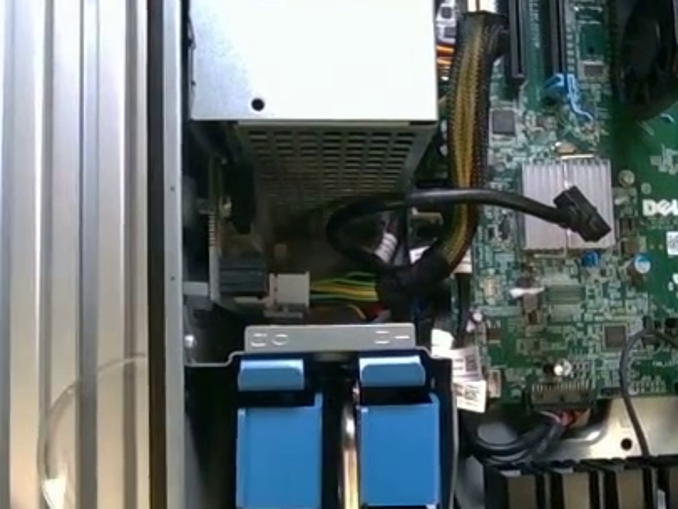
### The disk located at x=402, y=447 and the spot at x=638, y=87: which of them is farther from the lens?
the spot at x=638, y=87

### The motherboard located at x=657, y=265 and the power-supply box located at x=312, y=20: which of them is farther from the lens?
the motherboard

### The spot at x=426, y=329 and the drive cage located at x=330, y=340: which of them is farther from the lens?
the spot at x=426, y=329

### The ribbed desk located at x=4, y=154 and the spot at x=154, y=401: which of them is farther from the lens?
the ribbed desk located at x=4, y=154

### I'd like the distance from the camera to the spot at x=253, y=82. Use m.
0.172 metres

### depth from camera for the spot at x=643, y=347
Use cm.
31.2 centimetres

